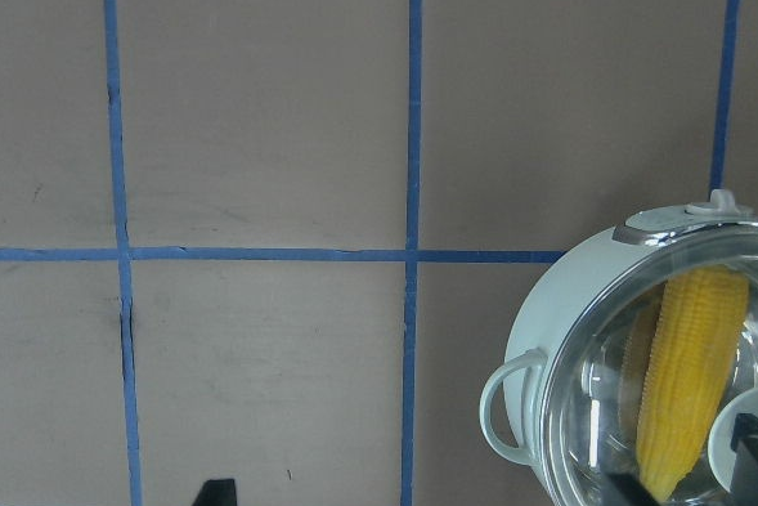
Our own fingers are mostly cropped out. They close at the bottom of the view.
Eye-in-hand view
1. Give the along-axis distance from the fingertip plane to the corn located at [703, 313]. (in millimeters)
About 236 mm.
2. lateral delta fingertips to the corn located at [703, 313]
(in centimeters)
About 21.0 cm to the right, I think.
